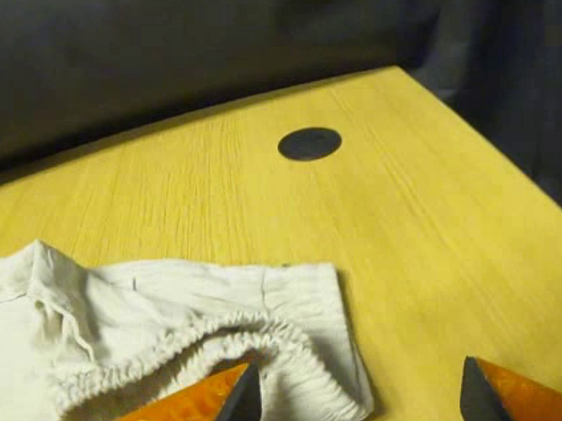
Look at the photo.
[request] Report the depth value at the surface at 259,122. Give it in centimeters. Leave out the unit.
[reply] 42
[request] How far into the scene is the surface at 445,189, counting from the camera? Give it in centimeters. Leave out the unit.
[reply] 28
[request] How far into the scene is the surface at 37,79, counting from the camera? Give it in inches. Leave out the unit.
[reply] 14
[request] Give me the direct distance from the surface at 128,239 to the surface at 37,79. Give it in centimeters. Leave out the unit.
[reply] 22
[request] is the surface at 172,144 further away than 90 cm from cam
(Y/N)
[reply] N
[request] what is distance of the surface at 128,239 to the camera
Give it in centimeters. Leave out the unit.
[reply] 33
